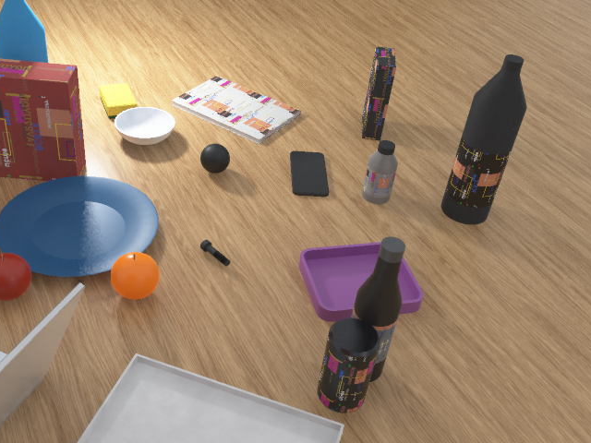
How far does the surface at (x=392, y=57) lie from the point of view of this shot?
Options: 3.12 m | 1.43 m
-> 1.43 m
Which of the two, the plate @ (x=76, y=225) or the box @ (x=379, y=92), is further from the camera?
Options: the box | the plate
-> the box
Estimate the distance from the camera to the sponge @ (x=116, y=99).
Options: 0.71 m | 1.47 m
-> 1.47 m
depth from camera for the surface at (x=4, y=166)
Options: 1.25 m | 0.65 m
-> 1.25 m
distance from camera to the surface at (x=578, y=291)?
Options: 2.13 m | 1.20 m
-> 1.20 m
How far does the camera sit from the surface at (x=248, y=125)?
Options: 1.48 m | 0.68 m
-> 1.48 m
